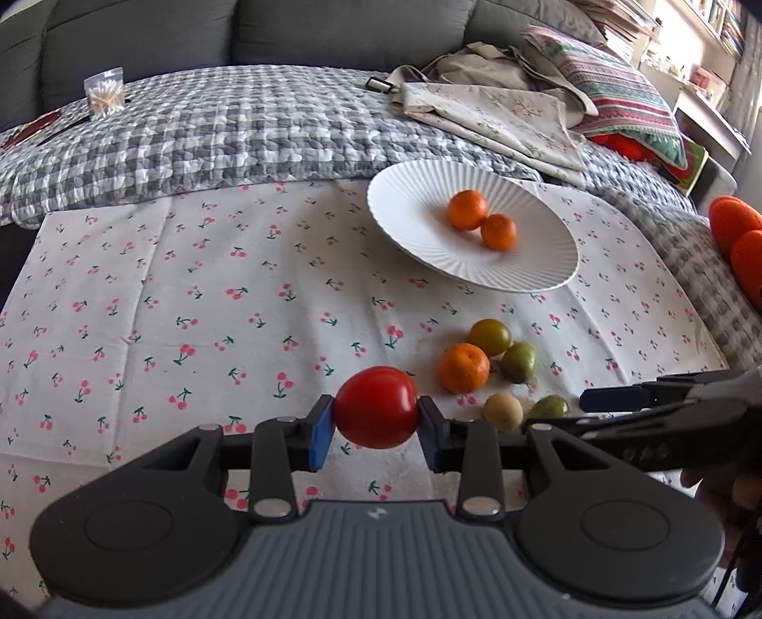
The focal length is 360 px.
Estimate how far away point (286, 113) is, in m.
0.381
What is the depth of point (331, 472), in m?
0.190
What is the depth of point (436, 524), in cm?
5.6
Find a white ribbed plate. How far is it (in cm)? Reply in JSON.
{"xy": [408, 198], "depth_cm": 34.7}
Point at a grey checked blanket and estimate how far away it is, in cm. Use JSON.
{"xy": [215, 127], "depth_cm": 34.6}
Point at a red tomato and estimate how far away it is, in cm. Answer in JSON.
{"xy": [374, 407], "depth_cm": 13.3}
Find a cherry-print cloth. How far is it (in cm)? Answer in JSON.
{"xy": [149, 321], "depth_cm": 23.8}
